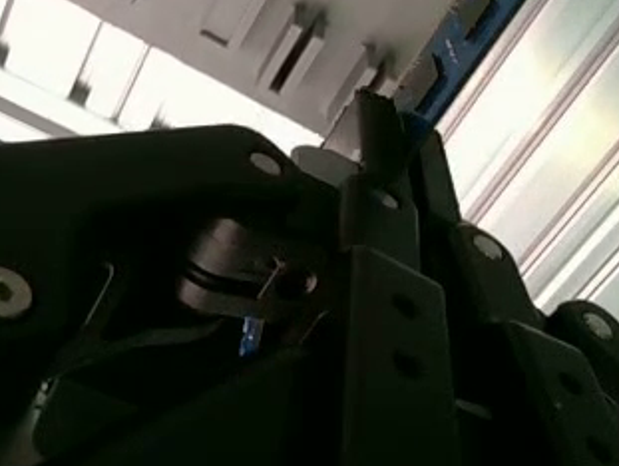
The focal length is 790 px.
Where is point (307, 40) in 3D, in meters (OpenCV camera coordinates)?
(-0.001, -0.079, 0.324)

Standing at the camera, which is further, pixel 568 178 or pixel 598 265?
pixel 598 265

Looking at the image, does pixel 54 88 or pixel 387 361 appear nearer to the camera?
pixel 387 361

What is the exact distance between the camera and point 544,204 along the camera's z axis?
0.390 m

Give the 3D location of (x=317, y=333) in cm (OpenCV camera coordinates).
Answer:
(0.1, 1.2, 9.9)

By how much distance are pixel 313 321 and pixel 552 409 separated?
0.031 metres

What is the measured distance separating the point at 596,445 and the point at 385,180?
0.056m

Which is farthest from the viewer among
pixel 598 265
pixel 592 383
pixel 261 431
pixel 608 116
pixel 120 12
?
pixel 598 265

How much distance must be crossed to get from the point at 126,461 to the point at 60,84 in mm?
327

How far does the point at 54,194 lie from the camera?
0.298ft

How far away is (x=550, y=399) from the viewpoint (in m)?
0.092

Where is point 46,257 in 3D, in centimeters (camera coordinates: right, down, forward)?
(-2.7, 0.3, 8.2)

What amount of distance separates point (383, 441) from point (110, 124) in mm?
325

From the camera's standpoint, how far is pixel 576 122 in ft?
1.197

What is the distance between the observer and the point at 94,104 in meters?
0.372

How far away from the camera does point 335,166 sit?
0.139 m

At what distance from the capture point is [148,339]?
106 mm

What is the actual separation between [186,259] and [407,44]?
252 mm

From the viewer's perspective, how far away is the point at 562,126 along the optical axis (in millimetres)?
366

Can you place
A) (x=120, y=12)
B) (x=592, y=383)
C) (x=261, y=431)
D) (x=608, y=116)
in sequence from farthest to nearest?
(x=608, y=116) → (x=120, y=12) → (x=592, y=383) → (x=261, y=431)

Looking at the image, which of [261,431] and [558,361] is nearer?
[261,431]

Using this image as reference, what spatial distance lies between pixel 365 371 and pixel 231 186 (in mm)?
36

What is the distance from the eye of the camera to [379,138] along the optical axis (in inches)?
5.74
